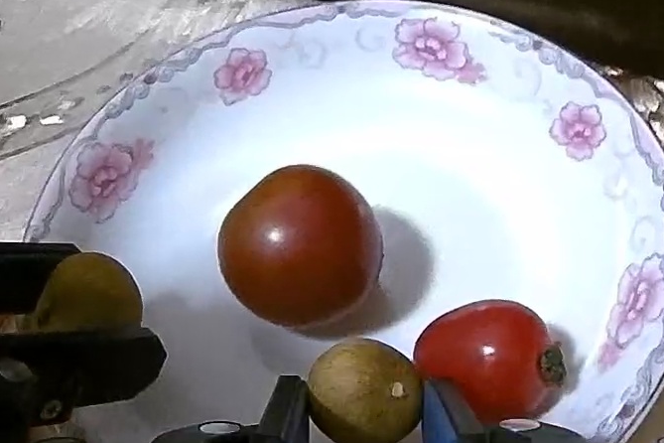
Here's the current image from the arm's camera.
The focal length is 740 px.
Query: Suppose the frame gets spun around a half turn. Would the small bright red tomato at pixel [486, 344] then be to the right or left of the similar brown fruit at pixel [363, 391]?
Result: left
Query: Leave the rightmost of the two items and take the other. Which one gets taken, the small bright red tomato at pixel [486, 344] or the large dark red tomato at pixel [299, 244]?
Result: the large dark red tomato
